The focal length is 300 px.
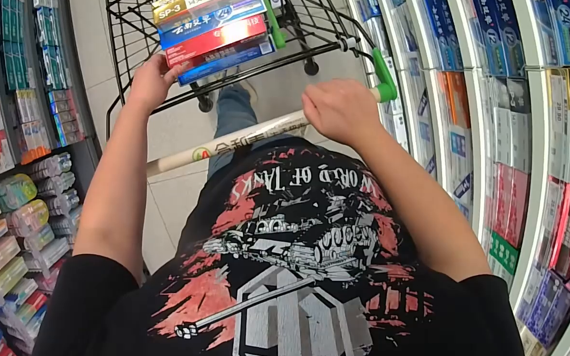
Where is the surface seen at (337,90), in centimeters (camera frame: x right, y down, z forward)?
(7.9, -12.8, 41.8)

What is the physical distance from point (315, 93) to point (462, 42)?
43.3cm

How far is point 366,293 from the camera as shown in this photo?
24.3cm

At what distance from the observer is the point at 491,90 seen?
532mm

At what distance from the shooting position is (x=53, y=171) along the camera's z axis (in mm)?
1008

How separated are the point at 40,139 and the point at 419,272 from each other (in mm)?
1363

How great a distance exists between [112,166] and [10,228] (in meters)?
0.967

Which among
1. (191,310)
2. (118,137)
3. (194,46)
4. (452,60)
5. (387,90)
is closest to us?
(191,310)

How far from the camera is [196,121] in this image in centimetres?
125.2

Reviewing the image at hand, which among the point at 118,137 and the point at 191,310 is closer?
the point at 191,310

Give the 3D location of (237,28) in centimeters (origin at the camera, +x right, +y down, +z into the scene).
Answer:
(-8.6, -27.9, 49.9)

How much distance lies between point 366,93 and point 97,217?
0.424 metres

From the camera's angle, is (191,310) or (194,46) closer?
(191,310)

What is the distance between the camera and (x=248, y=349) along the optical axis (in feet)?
0.591

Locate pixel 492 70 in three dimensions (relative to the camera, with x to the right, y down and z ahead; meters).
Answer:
(0.475, -0.222, 0.513)

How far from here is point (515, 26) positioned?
37.5cm

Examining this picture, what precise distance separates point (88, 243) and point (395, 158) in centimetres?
42.5

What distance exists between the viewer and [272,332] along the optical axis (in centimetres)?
19.6

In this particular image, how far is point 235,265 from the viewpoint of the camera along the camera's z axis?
0.238 m

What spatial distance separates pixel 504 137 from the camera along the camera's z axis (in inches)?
20.95

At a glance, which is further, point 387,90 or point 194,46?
point 194,46

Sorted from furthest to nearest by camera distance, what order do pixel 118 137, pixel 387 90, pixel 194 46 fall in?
pixel 194 46
pixel 387 90
pixel 118 137

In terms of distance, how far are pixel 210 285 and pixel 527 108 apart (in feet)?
2.034
